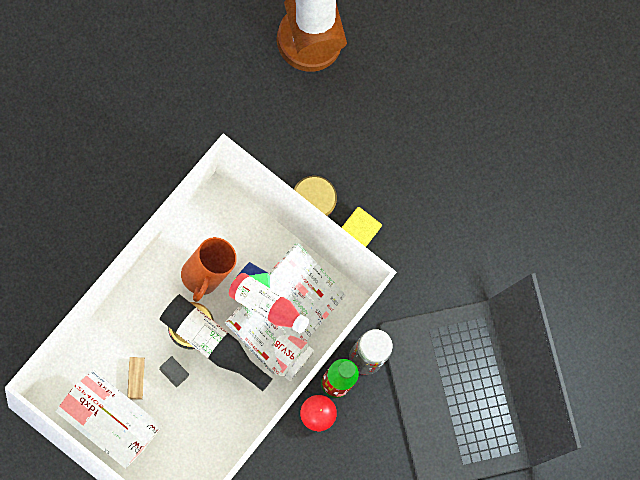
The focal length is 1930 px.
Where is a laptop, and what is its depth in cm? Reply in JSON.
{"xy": [481, 387], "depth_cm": 364.6}
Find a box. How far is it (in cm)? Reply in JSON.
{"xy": [108, 418], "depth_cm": 344.3}
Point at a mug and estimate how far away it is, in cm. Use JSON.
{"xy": [208, 266], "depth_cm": 363.8}
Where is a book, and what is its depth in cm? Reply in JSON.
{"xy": [303, 294], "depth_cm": 357.1}
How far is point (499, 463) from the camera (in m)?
3.617
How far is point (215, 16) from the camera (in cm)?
376.9
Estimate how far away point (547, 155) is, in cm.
378.7
